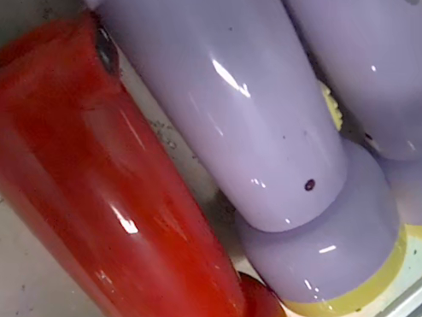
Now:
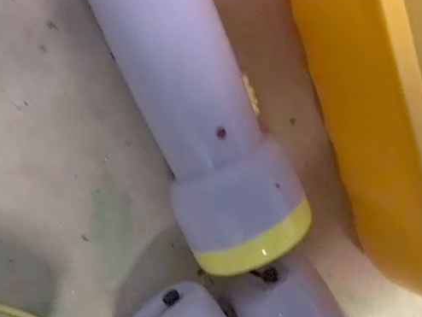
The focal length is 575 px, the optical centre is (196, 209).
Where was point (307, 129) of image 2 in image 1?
out of view
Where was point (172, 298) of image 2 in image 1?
out of view
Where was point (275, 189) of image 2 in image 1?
out of view
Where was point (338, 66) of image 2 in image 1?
out of view
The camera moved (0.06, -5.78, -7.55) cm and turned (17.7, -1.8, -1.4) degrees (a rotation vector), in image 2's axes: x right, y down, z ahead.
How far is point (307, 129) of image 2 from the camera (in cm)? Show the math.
In image 1: out of view, so can't triangulate
Depth ≈ 24.3 cm
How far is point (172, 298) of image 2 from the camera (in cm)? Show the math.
In image 1: out of view, so can't triangulate
Depth ≈ 20.8 cm
